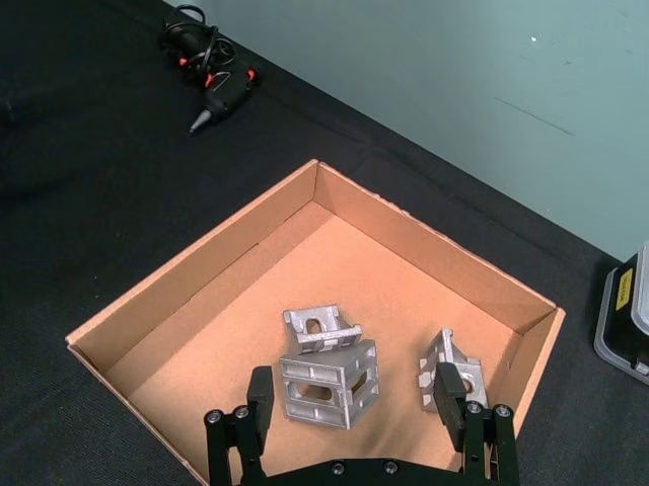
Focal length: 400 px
camera-nearest of point x=283, y=93 and point x=486, y=63: Point x=283, y=93
farther item, point x=368, y=87 vs point x=60, y=470: Point x=368, y=87
camera proximity point x=339, y=81 vs point x=475, y=184: Point x=475, y=184
depth at point x=452, y=144: 682 mm
distance point x=486, y=63 to point x=283, y=93: 329 mm
